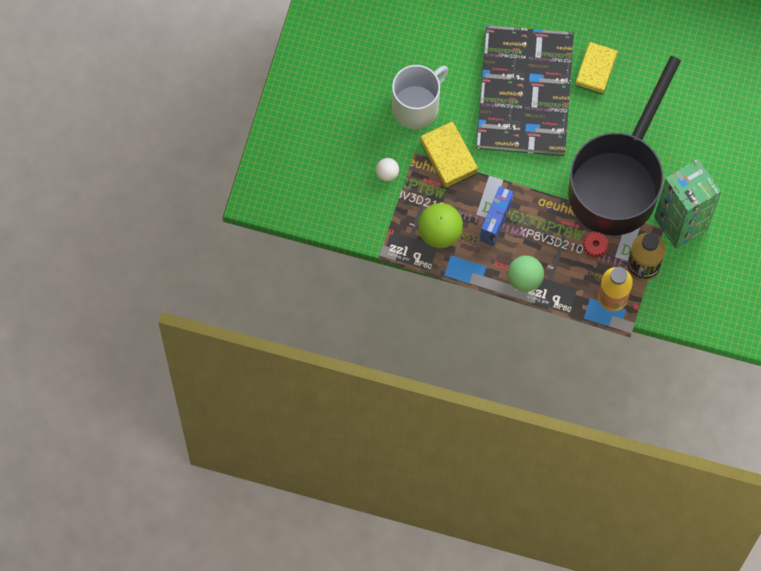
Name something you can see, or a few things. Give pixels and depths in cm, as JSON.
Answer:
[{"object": "sponge", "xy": [596, 68], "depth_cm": 534.5}, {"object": "book", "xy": [525, 91], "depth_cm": 533.5}]

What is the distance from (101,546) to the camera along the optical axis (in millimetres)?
5789

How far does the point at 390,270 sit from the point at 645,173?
0.843 meters

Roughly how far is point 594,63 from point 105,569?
1443 mm

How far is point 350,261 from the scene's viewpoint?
5983 mm

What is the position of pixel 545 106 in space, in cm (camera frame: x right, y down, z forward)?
(30.7, -33.4, 532.5)

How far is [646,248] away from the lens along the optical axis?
16.792 feet

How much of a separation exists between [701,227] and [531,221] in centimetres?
31.3

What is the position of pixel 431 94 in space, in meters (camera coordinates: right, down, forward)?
(0.095, -0.359, 5.349)

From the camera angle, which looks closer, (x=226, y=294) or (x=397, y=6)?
(x=397, y=6)

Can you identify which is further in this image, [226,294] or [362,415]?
[226,294]

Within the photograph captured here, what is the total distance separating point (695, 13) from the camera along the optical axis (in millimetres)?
5407

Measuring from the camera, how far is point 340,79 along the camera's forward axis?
536.1cm

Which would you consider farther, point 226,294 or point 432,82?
point 226,294

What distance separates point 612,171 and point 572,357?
0.717m

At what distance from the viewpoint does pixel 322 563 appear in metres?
5.781

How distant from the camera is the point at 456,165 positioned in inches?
207.55

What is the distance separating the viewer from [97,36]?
20.137ft
